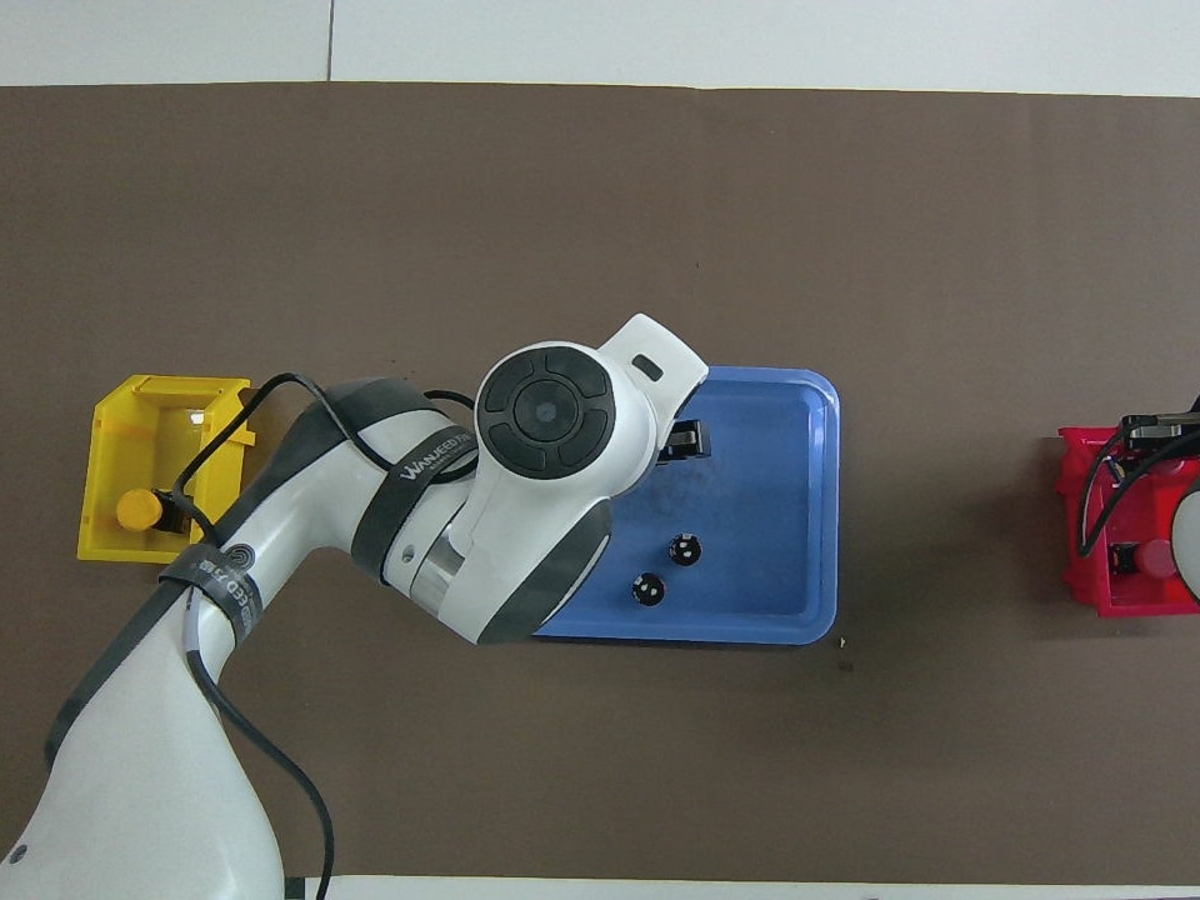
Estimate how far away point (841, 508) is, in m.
0.844
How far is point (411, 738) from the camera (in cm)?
82.6
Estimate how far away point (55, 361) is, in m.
0.876
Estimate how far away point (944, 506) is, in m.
0.848
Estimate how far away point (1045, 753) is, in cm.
81.8
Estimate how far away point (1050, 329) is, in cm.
87.5
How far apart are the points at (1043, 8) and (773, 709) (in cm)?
78.8
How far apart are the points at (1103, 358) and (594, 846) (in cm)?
69.8
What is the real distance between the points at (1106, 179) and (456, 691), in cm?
83.8
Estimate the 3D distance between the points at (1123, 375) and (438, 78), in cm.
77.1
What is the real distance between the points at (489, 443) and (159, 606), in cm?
16.9
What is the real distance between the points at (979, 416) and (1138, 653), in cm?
27.6
